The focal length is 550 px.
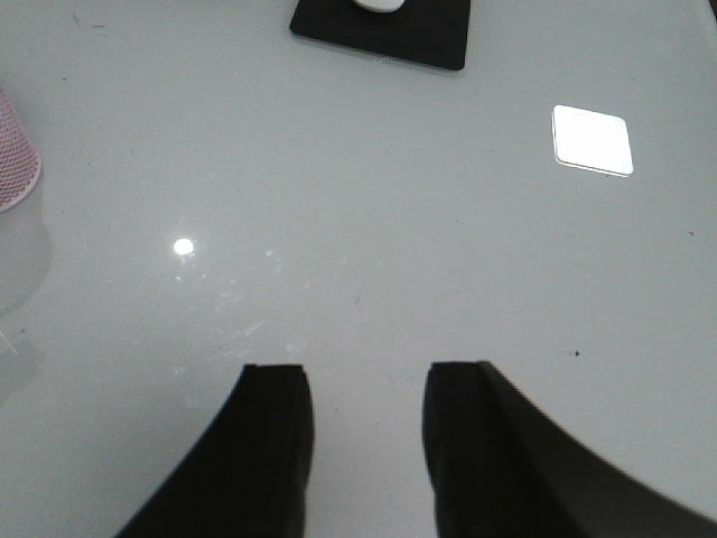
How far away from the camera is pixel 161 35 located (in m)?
0.476

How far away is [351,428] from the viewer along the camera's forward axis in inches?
12.63

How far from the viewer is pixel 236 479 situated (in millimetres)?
75

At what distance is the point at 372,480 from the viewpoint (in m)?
0.307

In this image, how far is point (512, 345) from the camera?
36.4 cm

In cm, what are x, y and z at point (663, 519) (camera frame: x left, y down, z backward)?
(-3.5, 3.0, -6.4)

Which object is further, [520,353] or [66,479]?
[520,353]

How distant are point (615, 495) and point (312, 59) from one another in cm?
47.0

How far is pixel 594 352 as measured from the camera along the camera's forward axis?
370mm

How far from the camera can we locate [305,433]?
101 millimetres

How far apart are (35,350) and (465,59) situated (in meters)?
0.419

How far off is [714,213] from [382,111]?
11.19 inches

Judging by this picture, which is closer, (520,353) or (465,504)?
(465,504)

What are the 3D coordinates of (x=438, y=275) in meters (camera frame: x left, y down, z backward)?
(-0.059, 0.013, -0.386)

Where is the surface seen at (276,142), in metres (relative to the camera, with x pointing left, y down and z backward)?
(0.061, -0.088, -0.430)

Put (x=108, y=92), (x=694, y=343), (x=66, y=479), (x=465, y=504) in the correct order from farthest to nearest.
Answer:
1. (x=108, y=92)
2. (x=694, y=343)
3. (x=66, y=479)
4. (x=465, y=504)

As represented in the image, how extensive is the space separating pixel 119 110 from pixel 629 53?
483mm

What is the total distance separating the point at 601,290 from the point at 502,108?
18.6cm

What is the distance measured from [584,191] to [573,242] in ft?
0.184

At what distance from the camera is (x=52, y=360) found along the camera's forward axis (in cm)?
31.8

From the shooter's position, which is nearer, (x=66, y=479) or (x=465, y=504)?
(x=465, y=504)

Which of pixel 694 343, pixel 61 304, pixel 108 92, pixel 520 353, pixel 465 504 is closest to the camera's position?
pixel 465 504

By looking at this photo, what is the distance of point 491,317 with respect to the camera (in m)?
0.373
